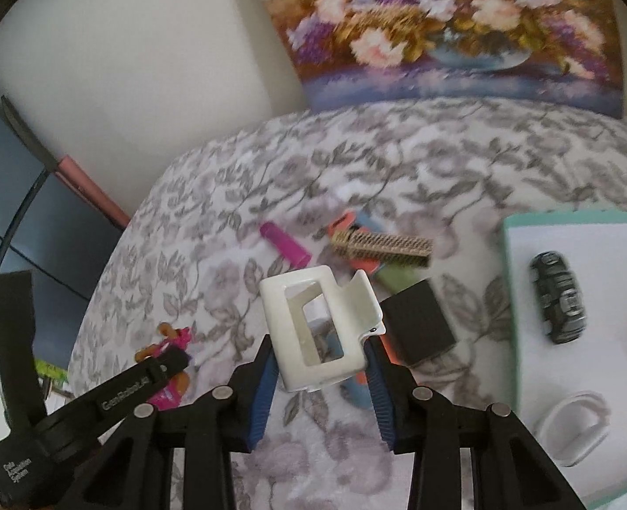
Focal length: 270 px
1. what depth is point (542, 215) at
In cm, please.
approx. 16.0 centimeters
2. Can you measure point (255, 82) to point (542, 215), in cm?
approx. 58.1 centimeters
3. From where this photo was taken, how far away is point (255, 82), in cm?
approx. 50.3 centimeters
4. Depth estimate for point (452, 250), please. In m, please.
approx. 0.212 meters
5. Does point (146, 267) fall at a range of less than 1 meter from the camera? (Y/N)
Y
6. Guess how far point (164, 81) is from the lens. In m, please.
approx. 0.528 meters
